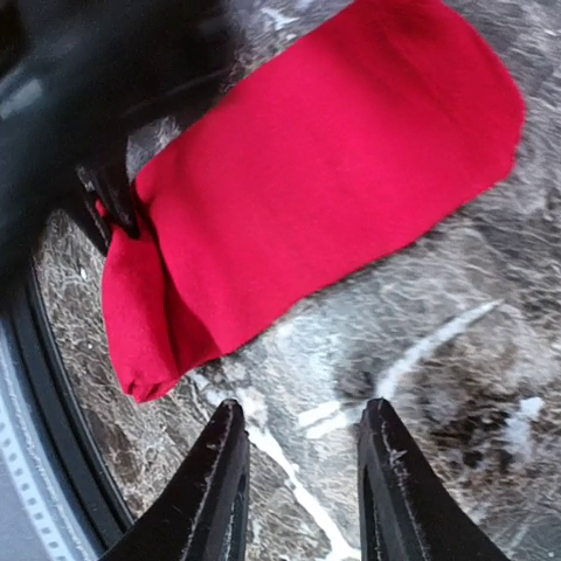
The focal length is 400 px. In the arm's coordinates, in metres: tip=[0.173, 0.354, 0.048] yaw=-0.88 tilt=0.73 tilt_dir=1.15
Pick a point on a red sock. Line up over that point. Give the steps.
Red sock: pixel (385, 119)
Spot straight below the gripper: (354, 386)
Offset right in the picture ≈ 0.011 m
Offset up in the picture ≈ 0.078 m
Picture right, in the arm's axes = (cos(yaw), sin(yaw)) = (cos(-0.88), sin(-0.88)) = (0.637, -0.771)
Picture up, in the arm's axes = (-sin(yaw), cos(yaw)) = (0.771, 0.637)
Move = offset right * picture right + offset up * picture up = 0.011 * (0.637, -0.771) + 0.078 * (0.771, 0.637) = (0.067, 0.041) m
Goal = tip + move = (0.173, 0.354) + (0.067, 0.041) = (0.240, 0.395) m
Length of the move = sqrt(0.067^2 + 0.041^2) = 0.079 m
Lined up before moving (within 0.02 m)? 0.079 >= 0.02, so no
